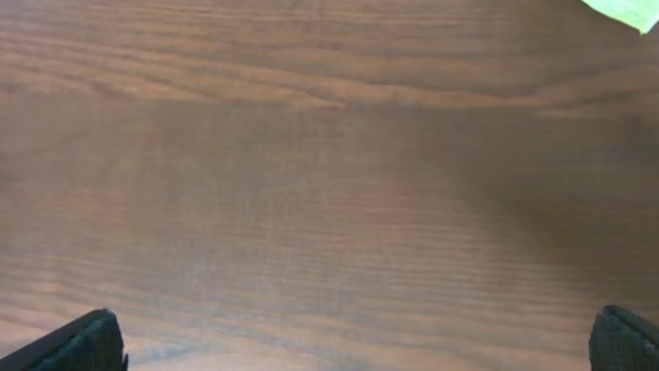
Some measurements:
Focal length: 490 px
(1) Who is nearer to the camera, pixel (634, 276) or pixel (445, 111)?
Solution: pixel (634, 276)
(2) Pixel (260, 261) or pixel (242, 33): which one is farther away from the camera?
Solution: pixel (242, 33)
(3) Tell me if pixel (585, 255) is farther away than pixel (458, 37).
Solution: no
